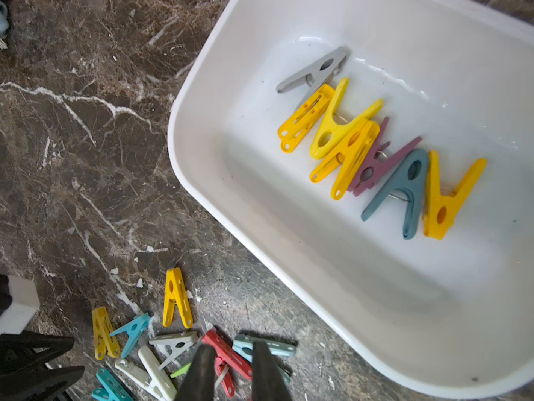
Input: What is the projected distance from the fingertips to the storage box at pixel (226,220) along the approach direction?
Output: Approx. 8.7 centimeters.
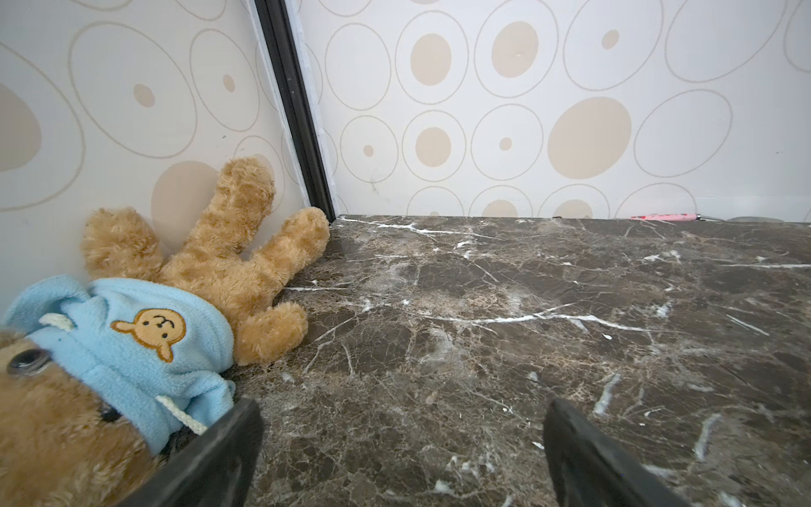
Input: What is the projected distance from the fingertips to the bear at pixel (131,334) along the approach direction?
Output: Approx. 7.6 centimeters.
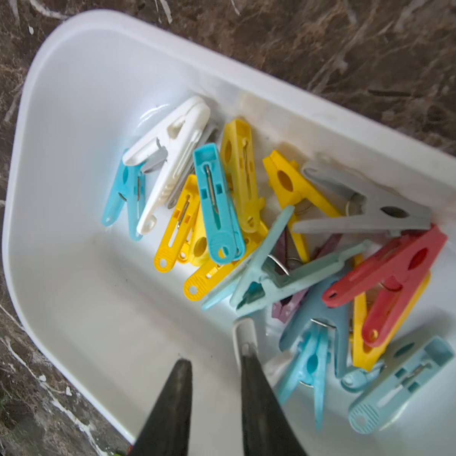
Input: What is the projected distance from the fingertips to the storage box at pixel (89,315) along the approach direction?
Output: Approx. 6.3 centimeters.
